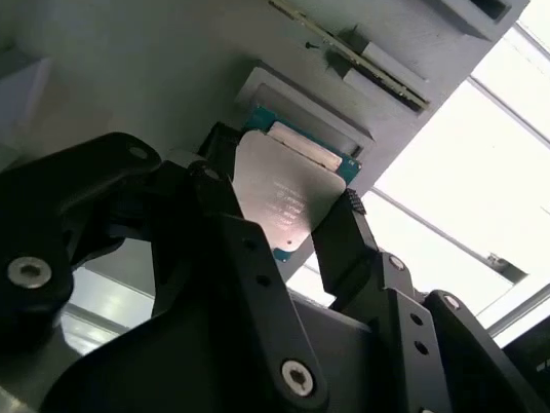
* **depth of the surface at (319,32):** 0.136 meters
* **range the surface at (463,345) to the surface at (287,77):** 0.110 meters
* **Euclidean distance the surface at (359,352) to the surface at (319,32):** 0.102 meters
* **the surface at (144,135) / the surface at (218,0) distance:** 0.061 meters
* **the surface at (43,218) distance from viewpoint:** 0.073 meters
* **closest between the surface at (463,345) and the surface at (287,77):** the surface at (463,345)
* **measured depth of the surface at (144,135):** 0.169 meters
